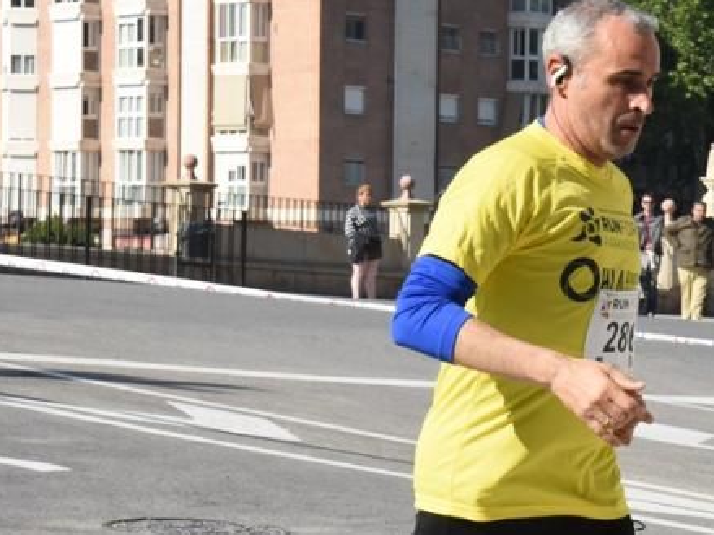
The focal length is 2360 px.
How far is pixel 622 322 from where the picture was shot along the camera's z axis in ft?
15.6

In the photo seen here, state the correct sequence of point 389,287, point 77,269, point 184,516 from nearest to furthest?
point 184,516
point 77,269
point 389,287

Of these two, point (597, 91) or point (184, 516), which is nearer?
point (597, 91)

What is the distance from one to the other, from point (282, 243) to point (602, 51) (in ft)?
128

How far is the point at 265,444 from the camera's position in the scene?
521 inches

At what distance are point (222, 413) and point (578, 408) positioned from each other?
10.7 m

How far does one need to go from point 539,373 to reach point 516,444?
0.31 m

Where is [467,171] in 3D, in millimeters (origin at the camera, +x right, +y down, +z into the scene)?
(216, -187, 4592)

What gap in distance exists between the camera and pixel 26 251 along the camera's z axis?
3711 centimetres

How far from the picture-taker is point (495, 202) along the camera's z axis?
176 inches

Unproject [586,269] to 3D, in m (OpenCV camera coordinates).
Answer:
(0.45, 0.00, 4.62)

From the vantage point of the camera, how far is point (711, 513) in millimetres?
11513

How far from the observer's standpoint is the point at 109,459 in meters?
12.0

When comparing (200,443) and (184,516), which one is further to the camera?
(200,443)

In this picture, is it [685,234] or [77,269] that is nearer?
[77,269]

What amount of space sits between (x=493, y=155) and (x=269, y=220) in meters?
41.4

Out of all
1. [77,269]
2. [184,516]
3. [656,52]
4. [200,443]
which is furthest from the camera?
[77,269]

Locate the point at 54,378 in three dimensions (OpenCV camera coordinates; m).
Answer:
(-2.06, 0.75, 16.15)

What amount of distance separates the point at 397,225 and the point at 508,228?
132 ft

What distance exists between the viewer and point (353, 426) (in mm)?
14840

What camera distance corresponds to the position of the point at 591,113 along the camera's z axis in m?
4.63

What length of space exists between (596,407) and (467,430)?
19.2 inches

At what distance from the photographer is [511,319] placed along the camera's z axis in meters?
4.58
